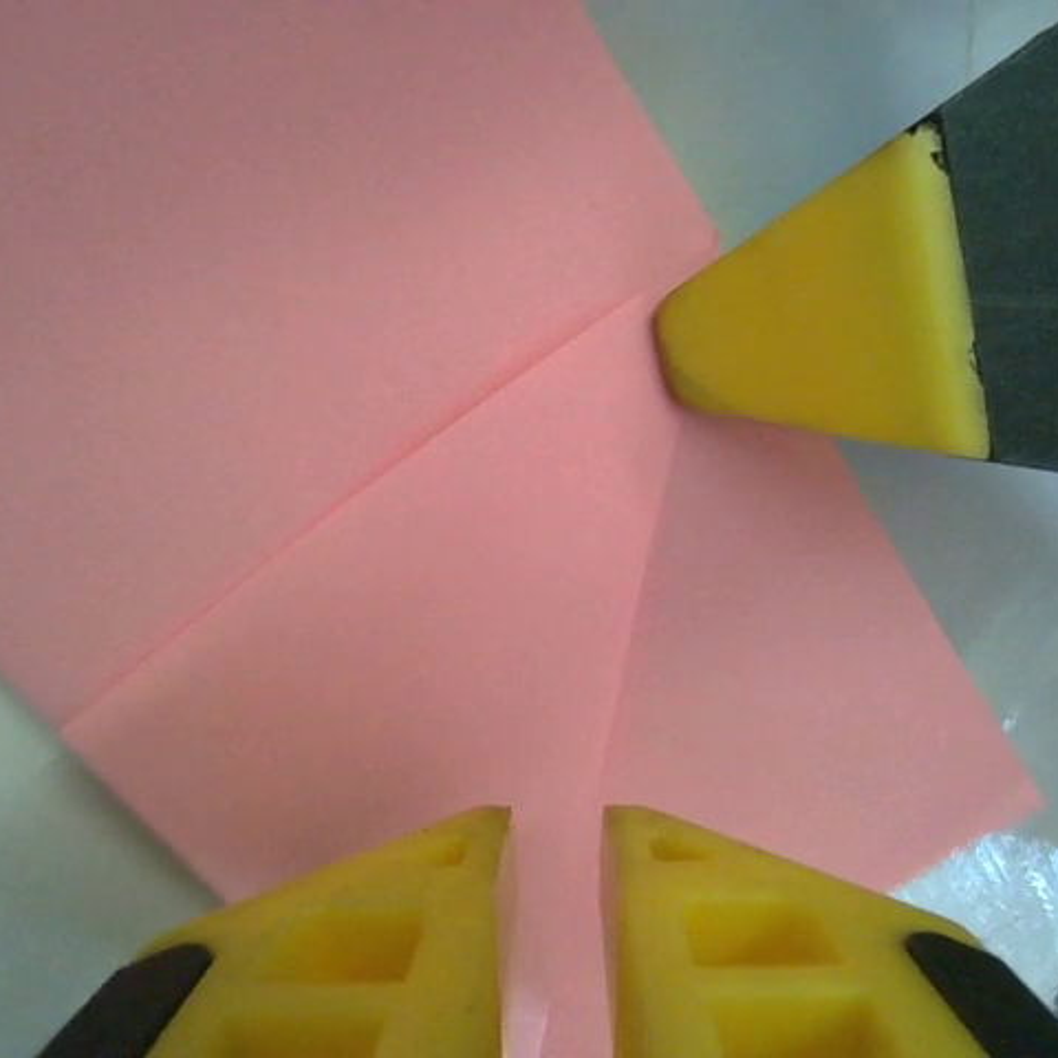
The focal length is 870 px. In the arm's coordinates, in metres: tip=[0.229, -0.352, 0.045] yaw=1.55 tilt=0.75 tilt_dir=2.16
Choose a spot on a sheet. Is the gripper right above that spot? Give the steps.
Sheet: at (278, 331)
Going straight down, the gripper lands at: (429, 783)
Gap right in the image ~ -0.019 m
Gap up in the image ~ 0.059 m
Image right, in the arm's axes = (cos(yaw), sin(yaw)) = (cos(1.55), sin(1.55)) = (0.021, 1.000)
Image up, in the arm's axes = (-sin(yaw), cos(yaw)) = (-1.000, 0.021)
Move = gap right * image right + gap up * image up = -0.019 * (0.021, 1.000) + 0.059 * (-1.000, 0.021) = (-0.059, -0.018) m
Target = tip + move = (0.229, -0.352) + (-0.059, -0.018) = (0.170, -0.370) m
Length of the move = sqrt((-0.059)**2 + (-0.018)**2) = 0.062 m
Lined up (within 0.02 m)? 0.062 >= 0.02, so no
